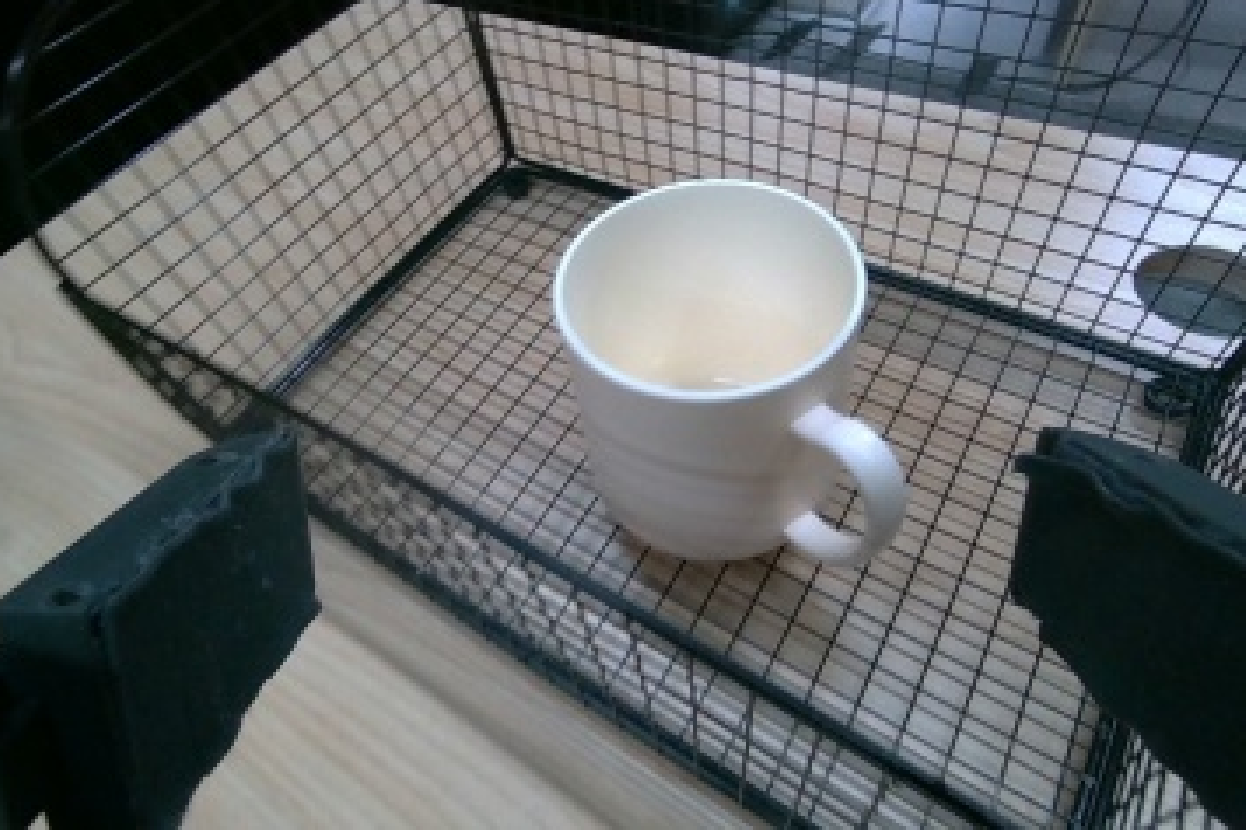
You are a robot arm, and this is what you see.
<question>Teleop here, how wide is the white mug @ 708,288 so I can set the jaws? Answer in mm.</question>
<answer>Just about 71 millimeters.</answer>
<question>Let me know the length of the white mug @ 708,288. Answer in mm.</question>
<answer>About 111 millimeters, I think.</answer>
